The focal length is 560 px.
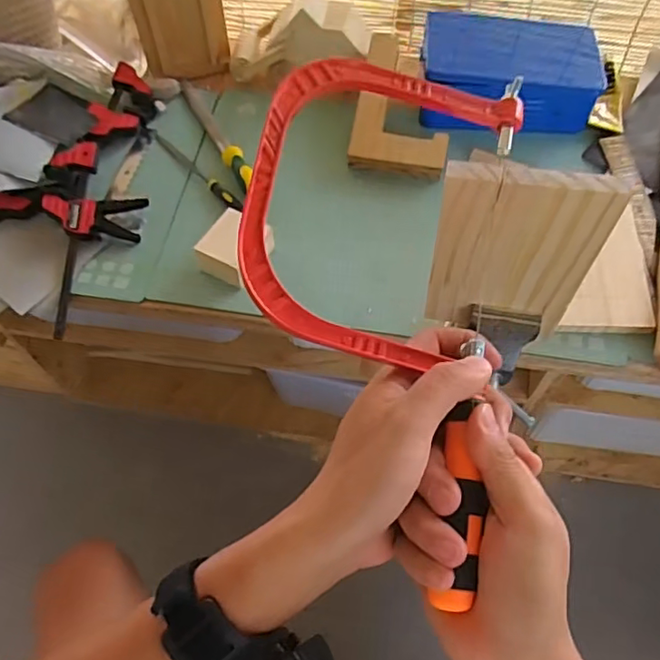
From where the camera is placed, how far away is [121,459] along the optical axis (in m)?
1.087

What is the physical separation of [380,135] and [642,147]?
0.278 m

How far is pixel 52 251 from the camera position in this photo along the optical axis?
580mm

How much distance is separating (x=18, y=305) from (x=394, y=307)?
0.358 m

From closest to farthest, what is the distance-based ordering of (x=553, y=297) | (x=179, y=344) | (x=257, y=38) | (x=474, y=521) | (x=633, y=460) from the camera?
(x=474, y=521) → (x=553, y=297) → (x=257, y=38) → (x=179, y=344) → (x=633, y=460)

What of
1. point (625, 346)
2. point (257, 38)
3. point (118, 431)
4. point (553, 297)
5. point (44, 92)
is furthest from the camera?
point (118, 431)

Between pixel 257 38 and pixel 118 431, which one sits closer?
pixel 257 38

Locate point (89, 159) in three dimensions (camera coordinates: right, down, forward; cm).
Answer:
(-24.4, -16.7, 60.8)

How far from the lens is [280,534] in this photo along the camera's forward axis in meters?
0.265

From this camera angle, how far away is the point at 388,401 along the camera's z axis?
27.8 cm

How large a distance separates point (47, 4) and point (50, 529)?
0.901 metres

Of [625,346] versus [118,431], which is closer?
[625,346]

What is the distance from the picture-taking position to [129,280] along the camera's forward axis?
0.571m

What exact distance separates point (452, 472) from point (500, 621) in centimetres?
7.3

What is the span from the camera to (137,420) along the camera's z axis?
108.6 cm

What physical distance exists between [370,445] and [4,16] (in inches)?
25.95

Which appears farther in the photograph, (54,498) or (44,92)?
(54,498)

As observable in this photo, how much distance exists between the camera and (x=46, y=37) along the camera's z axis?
0.729 meters

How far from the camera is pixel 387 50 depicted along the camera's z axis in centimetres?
67.1

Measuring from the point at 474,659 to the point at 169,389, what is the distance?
2.928 ft

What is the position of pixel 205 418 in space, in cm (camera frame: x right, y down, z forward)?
(-23.6, 17.2, 105.8)

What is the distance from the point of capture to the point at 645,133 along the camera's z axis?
64.3cm

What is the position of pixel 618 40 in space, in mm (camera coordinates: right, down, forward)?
(335, -327, 711)
